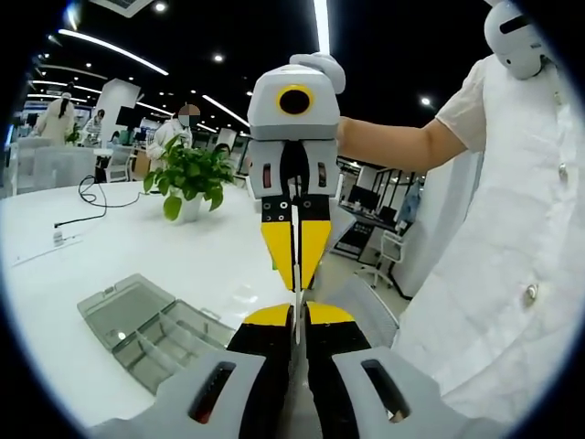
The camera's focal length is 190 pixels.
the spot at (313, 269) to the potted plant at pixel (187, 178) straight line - 0.629 meters.
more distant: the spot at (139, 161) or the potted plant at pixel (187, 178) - The spot at (139, 161).
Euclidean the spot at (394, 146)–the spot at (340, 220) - 1.027 meters.
